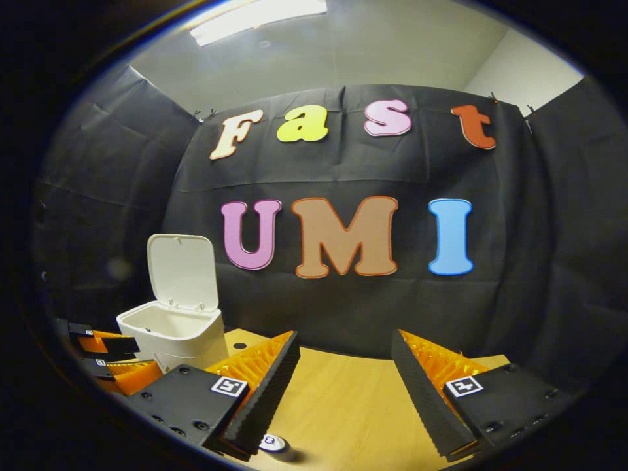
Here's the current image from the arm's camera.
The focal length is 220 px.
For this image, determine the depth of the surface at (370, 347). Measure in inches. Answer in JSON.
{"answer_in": 24.6}

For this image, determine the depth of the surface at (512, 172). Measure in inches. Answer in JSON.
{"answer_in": 20.3}

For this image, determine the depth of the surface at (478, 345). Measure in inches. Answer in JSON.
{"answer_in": 18.9}

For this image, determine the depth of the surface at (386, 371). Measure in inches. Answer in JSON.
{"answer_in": 20.2}

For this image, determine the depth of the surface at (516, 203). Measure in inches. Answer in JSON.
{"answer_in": 19.8}

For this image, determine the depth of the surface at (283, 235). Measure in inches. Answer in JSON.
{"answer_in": 30.5}

